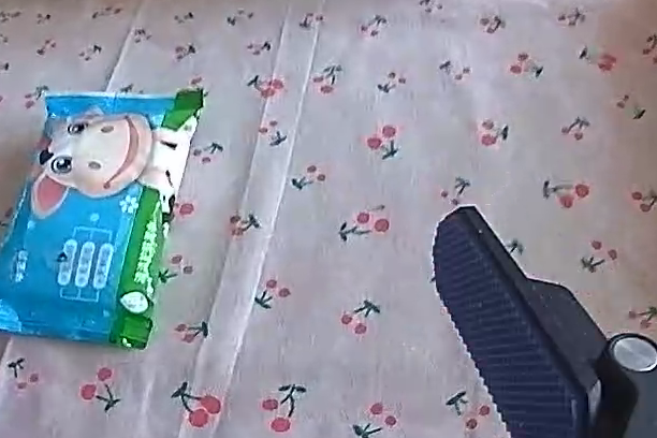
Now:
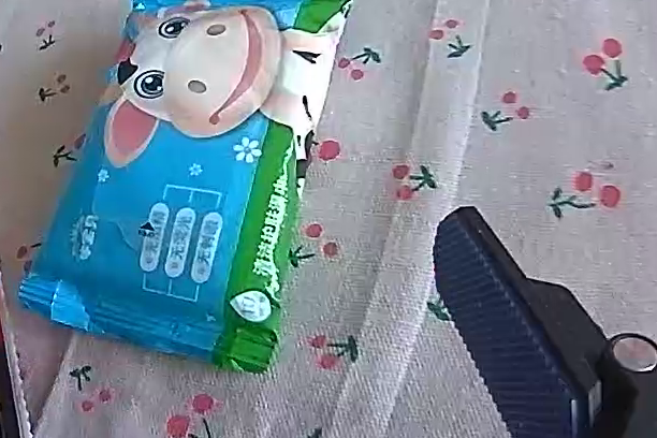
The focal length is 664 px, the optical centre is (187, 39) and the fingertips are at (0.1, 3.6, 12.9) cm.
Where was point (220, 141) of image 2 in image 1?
[111, 199]
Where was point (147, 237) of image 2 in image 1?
[62, 262]
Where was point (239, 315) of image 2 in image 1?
[126, 308]
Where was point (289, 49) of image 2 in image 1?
[157, 141]
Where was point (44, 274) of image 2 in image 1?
out of view
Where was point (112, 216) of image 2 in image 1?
[37, 251]
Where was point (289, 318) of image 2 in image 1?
[161, 312]
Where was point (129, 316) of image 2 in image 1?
[50, 317]
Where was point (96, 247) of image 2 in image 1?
[26, 272]
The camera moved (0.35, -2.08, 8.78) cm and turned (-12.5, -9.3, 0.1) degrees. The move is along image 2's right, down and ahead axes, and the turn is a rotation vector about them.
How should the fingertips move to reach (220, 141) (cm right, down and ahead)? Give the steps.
In image 1: (111, 199)
Lens distortion: small
Corrected for the turn = (111, 199) rotated by (12.5, 9.3, -0.1) degrees = (220, 50)
Disparity in y = 50 - 141 = -91 px
Pixels from centre = 50 - 39 = 11 px
Depth = (focal length * move down - pixels from centre * move ahead) / disparity = (664 * (-2.08) - 11 * 8.78) / (-91) = (-1381.12 - 96.58) / (-91) = -1477.7 / (-91) = 16.2 cm
Right of the camera = (x - centre x) * depth / focal length = (220 - 187) * 16.2 / 664 = 0.8 cm
Down from the camera = (y - centre y) * depth / focal length = (141 - 39) * 16.2 / 664 = 2.5 cm
Offset = (right, down, depth) - fingertips = (0.8, 2.5, 16.2) - (0.1, 3.6, 12.9) = (0.7, -1.1, 3.3) cm
Between the fingers? no
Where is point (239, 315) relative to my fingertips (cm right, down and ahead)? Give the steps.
In image 1: (126, 308)
Lens distortion: large, but it mostly cancels out here
Corrected for the turn = (126, 308) rotated by (12.5, 9.3, -0.1) degrees = (235, 150)
Disparity in y = 150 - 315 = -165 px
Pixels from centre = 150 - 39 = 111 px
Depth = (focal length * move down - pixels from centre * move ahead) / disparity = (664 * (-2.08) - 111 * 8.78) / (-165) = (-1381.12 - 974.58) / (-165) = -2355.7 / (-165) = 14.3 cm
Right of the camera: about 1.2 cm
Down from the camera: about 6.3 cm
Offset = (right, down, depth) - fingertips = (1.2, 6.3, 14.3) - (0.1, 3.6, 12.9) = (1.1, 2.7, 1.4) cm
Between the fingers? no
